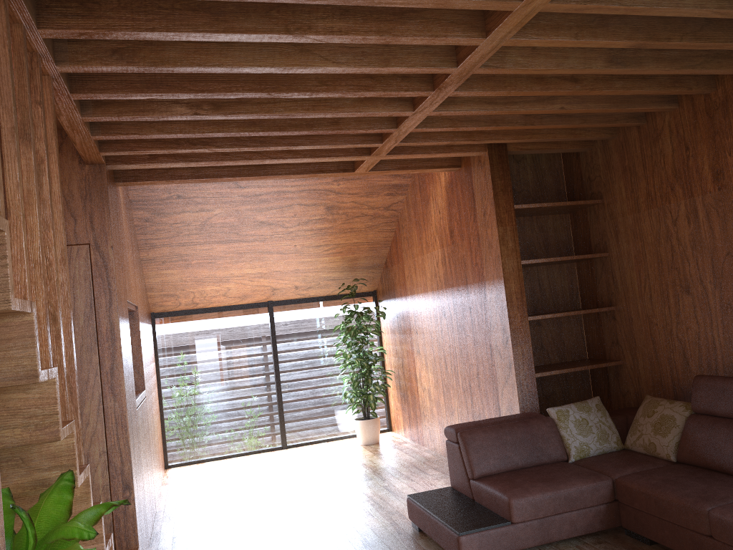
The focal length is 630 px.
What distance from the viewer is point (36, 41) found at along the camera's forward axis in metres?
2.07

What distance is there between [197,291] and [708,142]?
4632 mm

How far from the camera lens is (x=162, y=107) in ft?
9.52

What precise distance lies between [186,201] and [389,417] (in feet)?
10.7

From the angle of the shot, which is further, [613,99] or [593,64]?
[613,99]

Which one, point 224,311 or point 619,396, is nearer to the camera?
point 619,396

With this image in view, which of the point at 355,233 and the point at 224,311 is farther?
the point at 224,311

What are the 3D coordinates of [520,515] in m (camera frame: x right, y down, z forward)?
(0.72, 1.18, 3.17)

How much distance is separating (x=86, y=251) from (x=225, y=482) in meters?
2.76

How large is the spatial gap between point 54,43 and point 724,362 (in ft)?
11.9

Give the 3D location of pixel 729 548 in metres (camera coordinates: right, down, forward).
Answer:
(1.47, 1.12, 2.64)

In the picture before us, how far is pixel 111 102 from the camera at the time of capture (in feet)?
9.33

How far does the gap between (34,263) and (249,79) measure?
1258mm

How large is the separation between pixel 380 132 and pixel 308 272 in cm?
311

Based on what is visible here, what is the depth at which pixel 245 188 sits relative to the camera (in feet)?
17.4

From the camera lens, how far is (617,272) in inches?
173

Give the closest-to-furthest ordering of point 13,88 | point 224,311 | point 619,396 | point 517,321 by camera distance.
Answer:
point 13,88 → point 517,321 → point 619,396 → point 224,311

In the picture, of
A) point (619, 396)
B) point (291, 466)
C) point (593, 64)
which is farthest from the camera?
point (291, 466)

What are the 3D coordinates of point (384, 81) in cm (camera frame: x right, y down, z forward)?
(4, -90, 292)

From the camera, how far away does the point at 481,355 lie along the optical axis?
182 inches

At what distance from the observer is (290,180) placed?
5.34m

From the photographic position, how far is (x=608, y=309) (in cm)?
441

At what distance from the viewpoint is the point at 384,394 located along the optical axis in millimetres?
6240
